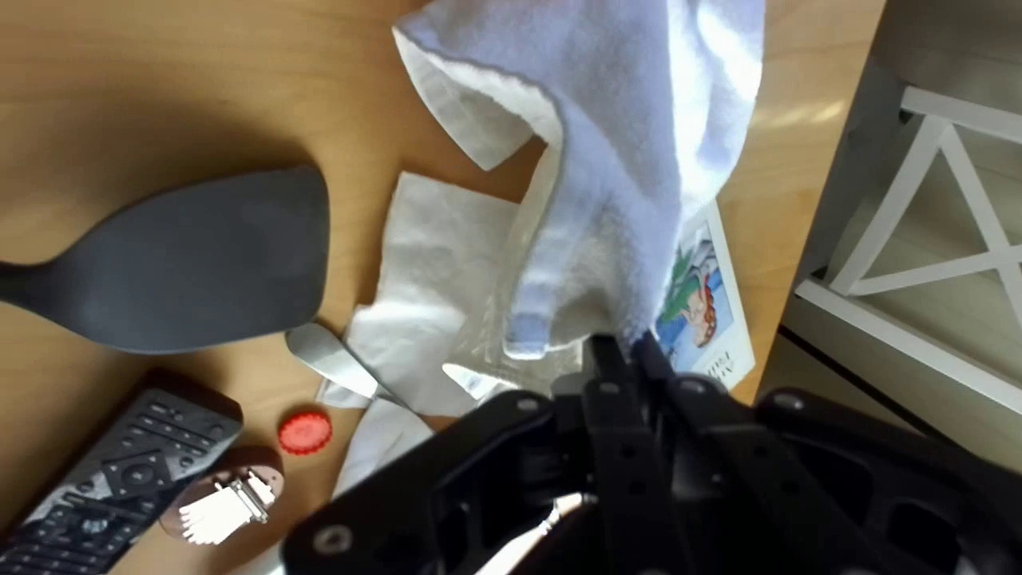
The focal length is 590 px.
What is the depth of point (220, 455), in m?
0.345
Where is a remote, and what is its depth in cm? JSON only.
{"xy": [127, 480], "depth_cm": 30.1}
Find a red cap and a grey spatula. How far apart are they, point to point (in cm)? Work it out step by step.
Red cap: at (304, 433), depth ≈ 36.6 cm
Grey spatula: at (215, 260), depth ≈ 27.3 cm
Offset across the image ≈ 10.3 cm
Depth offset = 36.6 − 27.3 = 9.3 cm
Straight-line distance = √(offset across the image² + depth offset²) = √(10.3² + 9.3²) = 13.9 cm
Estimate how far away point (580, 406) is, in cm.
12.9
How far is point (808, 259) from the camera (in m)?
1.008
